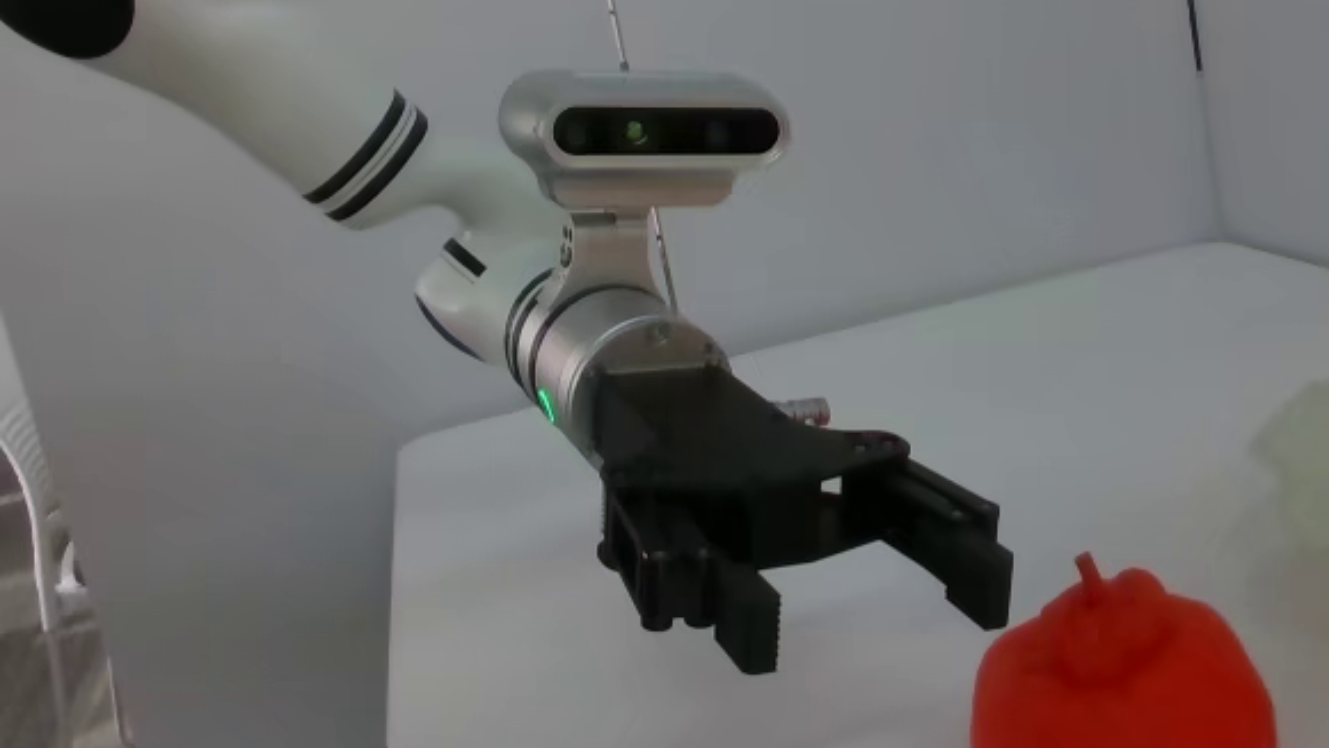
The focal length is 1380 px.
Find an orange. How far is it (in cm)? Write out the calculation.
Pixel: (1119, 703)
Edge pixels: (980, 666), (1254, 666)
Size in pixels = 1254 − 980 = 274 px
Actual size ≈ 7.9 cm
Depth = focal length × actual size / size in pixels = 1380 × 7.9 / 274 = 39.8 cm
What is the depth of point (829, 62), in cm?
92.8
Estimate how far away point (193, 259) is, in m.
0.849
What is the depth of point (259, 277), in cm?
85.9
